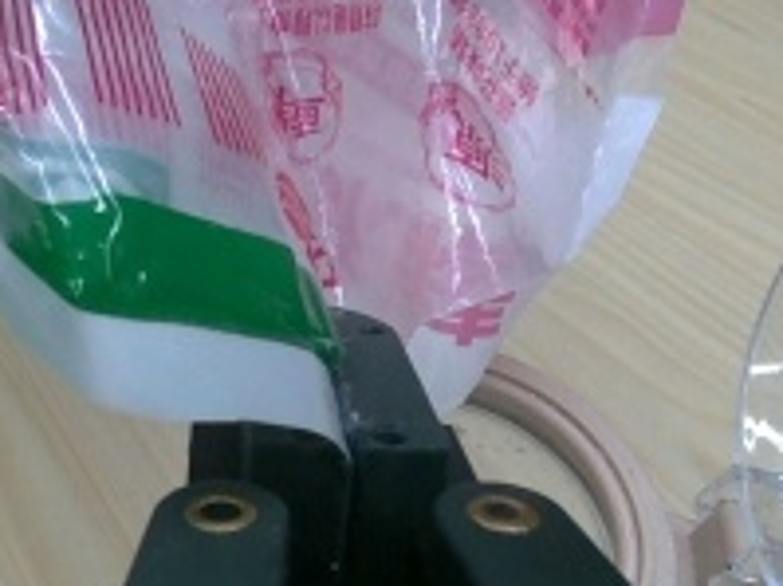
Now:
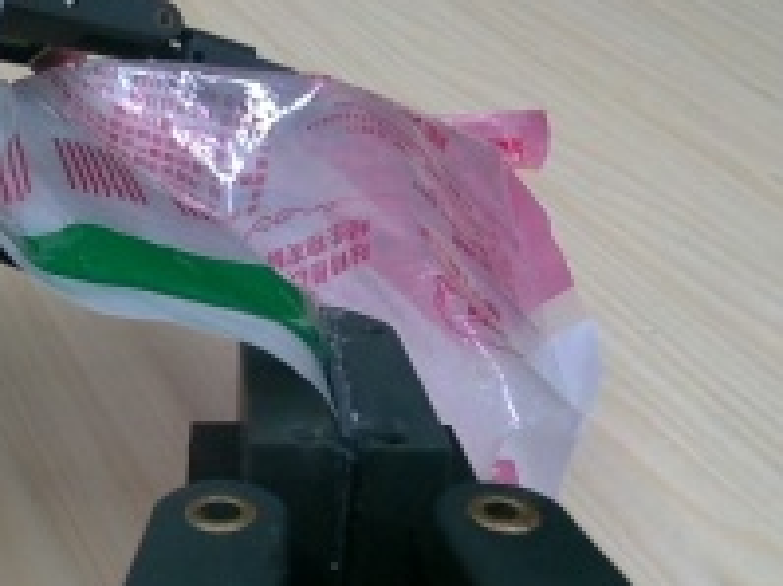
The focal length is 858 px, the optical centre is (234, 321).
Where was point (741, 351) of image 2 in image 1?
[714, 257]
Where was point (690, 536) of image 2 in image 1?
[667, 425]
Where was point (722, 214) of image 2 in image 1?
[692, 134]
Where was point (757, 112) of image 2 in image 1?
[725, 41]
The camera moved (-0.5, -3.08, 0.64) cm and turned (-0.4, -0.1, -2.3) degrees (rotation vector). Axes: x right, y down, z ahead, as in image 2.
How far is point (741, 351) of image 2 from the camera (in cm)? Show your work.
Match in image 1: (714, 257)
Lens distortion: small
With the camera's turn undone = (714, 257) rotated by (0.4, 0.1, 2.3) degrees = (718, 270)
Parallax in y = 270 − 351 = -81 px
Pixels from centre = 270 − 321 = -51 px
Depth = (focal length × move down − pixels from centre × move ahead) / parallax = (858 × (-3.08) − (-51) × 0.64) / (-81) = (-2642.64 − (-32.64)) / (-81) = -2610 / (-81) = 32.2 cm
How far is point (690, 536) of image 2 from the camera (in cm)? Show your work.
Match in image 1: (667, 425)
Lens distortion: small
With the camera's turn undone = (667, 425) rotated by (0.4, 0.1, 2.3) degrees = (664, 436)
Parallax in y = 436 − 536 = -100 px
Pixels from centre = 436 − 321 = 115 px
Depth = (focal length × move down − pixels from centre × move ahead) / parallax = (858 × (-3.08) − 115 × 0.64) / (-100) = (-2642.64 − 73.6) / (-100) = -2716.24 / (-100) = 27.2 cm
